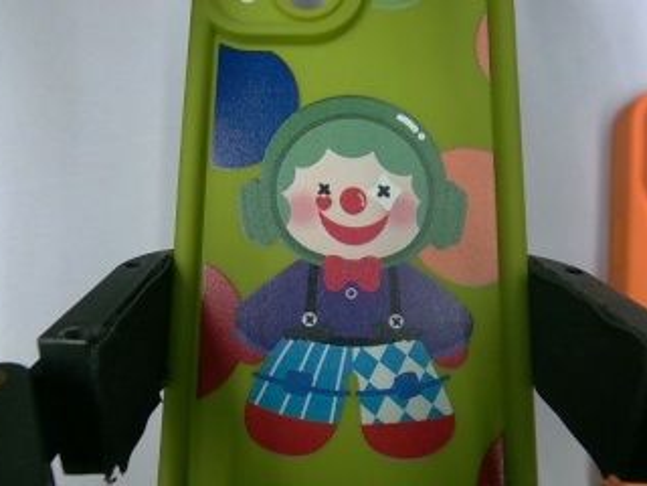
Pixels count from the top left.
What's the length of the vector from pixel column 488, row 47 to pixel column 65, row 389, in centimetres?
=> 9.8 centimetres
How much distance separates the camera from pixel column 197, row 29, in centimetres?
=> 8.9 centimetres
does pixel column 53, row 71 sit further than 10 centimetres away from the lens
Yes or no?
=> Yes
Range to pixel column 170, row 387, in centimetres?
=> 8.0 centimetres
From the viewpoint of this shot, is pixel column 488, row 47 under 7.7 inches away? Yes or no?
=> Yes
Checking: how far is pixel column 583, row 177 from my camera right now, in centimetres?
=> 17.0 centimetres
